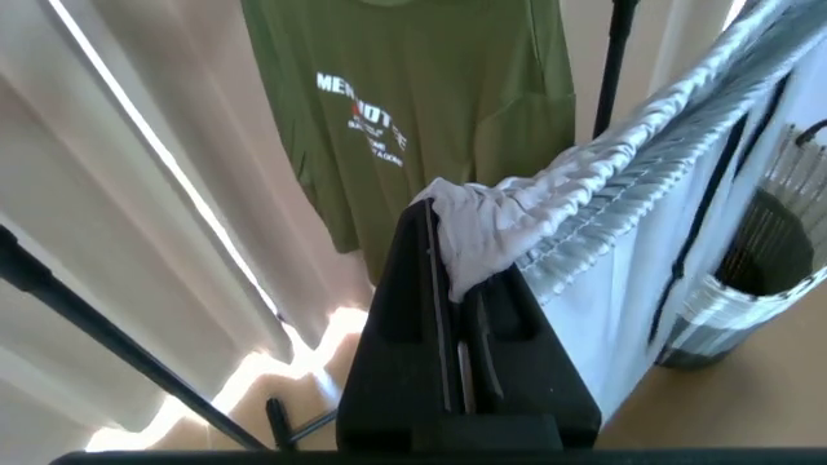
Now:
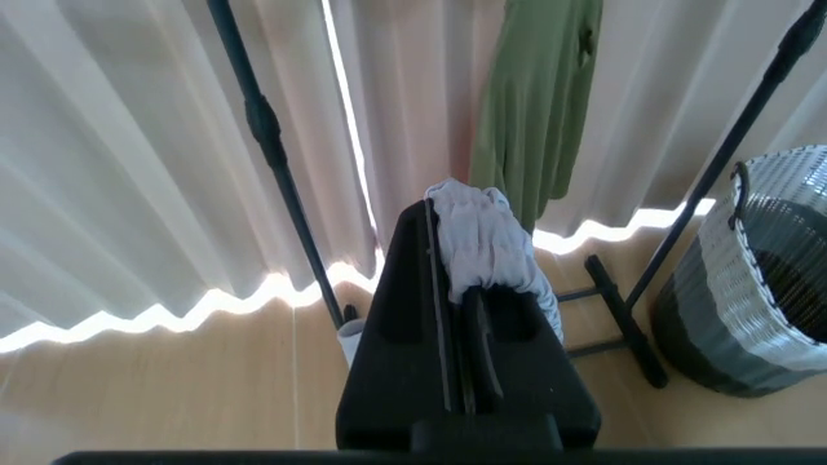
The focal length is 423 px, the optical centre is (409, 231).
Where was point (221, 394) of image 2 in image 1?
out of view
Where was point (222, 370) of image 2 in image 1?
out of view
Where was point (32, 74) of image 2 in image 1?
out of view
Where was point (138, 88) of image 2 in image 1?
out of view
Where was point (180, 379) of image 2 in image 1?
out of view
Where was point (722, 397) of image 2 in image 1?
[688, 373]
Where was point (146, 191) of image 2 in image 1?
out of view
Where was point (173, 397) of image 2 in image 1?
out of view
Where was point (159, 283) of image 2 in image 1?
[8, 456]
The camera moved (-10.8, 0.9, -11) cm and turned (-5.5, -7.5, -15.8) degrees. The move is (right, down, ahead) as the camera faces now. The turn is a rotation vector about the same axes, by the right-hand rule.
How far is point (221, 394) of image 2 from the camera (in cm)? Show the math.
In image 1: out of view, so can't triangulate
Estimated depth ≈ 103.6 cm
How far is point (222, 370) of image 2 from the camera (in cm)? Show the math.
In image 1: out of view, so can't triangulate
Estimated depth ≈ 107.4 cm
